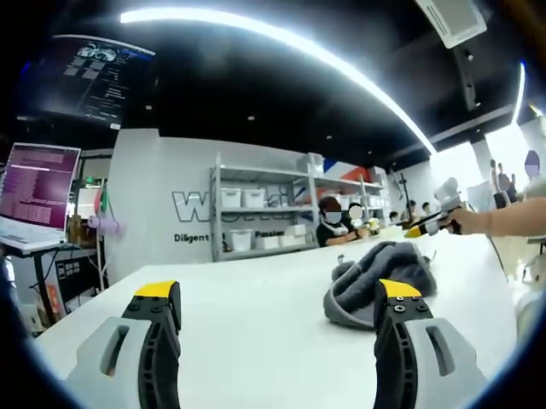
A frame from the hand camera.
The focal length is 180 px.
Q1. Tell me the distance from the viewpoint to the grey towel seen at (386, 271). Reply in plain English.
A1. From where the picture was taken, the grey towel seen at (386, 271) is about 27 cm away.

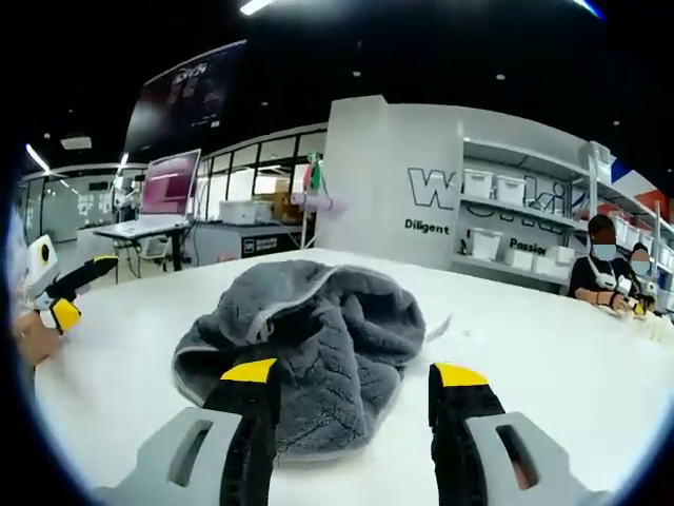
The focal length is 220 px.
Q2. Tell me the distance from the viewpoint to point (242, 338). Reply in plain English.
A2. From where the picture was taken, point (242, 338) is about 14 cm away.

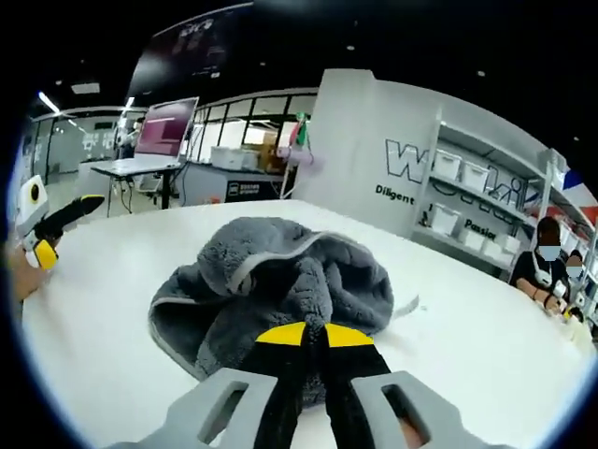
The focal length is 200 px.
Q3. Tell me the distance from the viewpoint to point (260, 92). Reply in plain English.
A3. From where the picture was taken, point (260, 92) is about 361 cm away.

